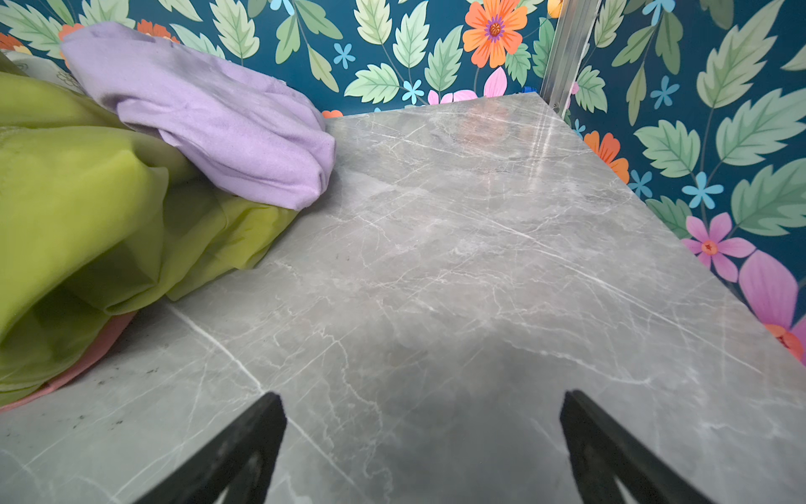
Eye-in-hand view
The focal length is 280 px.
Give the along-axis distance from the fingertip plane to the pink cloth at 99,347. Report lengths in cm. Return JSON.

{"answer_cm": 6.9}

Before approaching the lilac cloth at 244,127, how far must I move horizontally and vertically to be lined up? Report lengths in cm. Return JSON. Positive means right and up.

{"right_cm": -12.1, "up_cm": 6.8}

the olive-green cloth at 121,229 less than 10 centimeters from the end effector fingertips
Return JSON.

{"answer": false}

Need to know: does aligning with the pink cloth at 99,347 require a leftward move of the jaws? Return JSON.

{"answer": true}

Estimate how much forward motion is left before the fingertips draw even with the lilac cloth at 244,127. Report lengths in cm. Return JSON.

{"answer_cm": 15.1}

